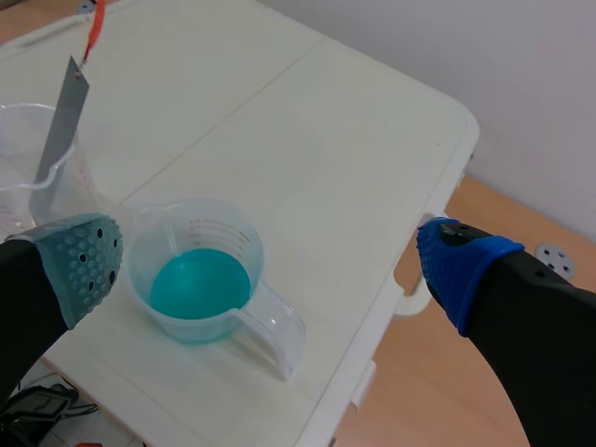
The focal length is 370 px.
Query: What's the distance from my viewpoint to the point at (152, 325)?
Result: ~30.1 cm.
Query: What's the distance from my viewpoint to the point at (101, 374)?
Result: ~27.5 cm.
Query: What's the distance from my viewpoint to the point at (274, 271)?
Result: ~34.9 cm.
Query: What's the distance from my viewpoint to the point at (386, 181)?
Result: ~43.5 cm.
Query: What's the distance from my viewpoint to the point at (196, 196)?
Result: ~37.7 cm.
